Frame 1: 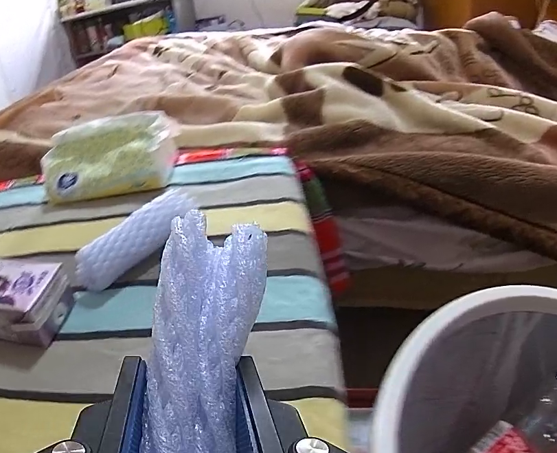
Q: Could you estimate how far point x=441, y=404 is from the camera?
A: 272 millimetres.
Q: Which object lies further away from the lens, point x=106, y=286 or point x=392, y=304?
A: Point x=392, y=304.
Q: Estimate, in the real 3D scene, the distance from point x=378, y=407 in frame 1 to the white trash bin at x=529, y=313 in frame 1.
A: 149 millimetres.
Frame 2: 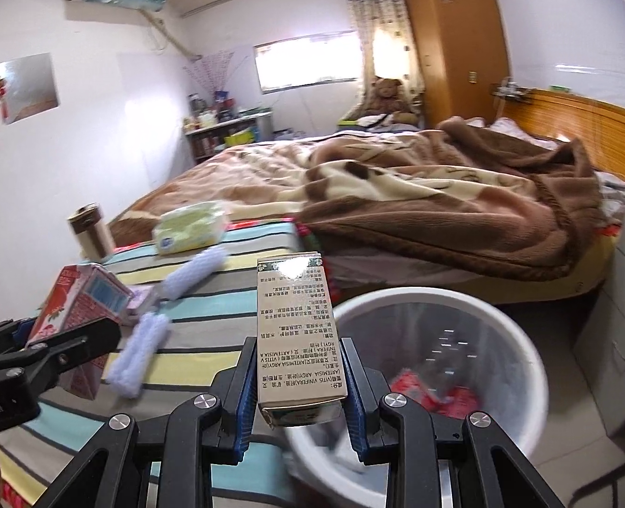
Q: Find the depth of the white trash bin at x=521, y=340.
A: 216 millimetres.
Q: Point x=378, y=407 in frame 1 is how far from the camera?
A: 200 millimetres.
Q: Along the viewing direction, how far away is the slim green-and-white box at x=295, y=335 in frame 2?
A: 99 millimetres.
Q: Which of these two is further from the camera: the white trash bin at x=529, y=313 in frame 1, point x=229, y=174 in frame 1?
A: Point x=229, y=174 in frame 1.
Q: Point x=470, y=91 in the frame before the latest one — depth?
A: 805 millimetres.
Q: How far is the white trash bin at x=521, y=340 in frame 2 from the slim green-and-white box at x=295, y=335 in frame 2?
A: 247 millimetres.
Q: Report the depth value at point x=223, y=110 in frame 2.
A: 2385 millimetres.
